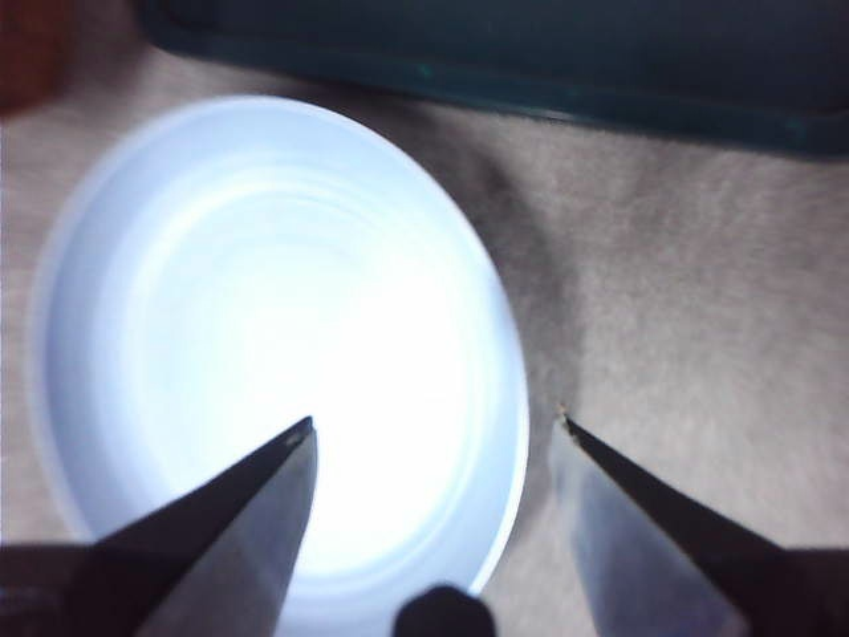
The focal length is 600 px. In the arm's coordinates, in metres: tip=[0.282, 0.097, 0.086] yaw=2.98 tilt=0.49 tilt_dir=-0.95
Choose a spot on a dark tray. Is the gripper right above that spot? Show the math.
Dark tray: pixel (740, 72)
Spot straight below the gripper: (514, 405)
Offset right in the image ≈ 0.062 m
Offset up in the image ≈ 0.098 m
Image right, in the arm's axes = (cos(yaw), sin(yaw)) = (cos(2.98), sin(2.98)) = (-0.987, 0.161)
Image up, in the arm's axes = (-sin(yaw), cos(yaw)) = (-0.161, -0.987)
Move = offset right × image right + offset up × image up = 0.062 × (-0.987, 0.161) + 0.098 × (-0.161, -0.987) = (-0.077, -0.087) m
Target = tip + move = (0.282, 0.097) + (-0.077, -0.087) = (0.205, 0.010) m
Length of the move = √((-0.077)² + (-0.087)²) = 0.116 m
Lined up (within 0.02 m)? 0.116 ≥ 0.02, so no
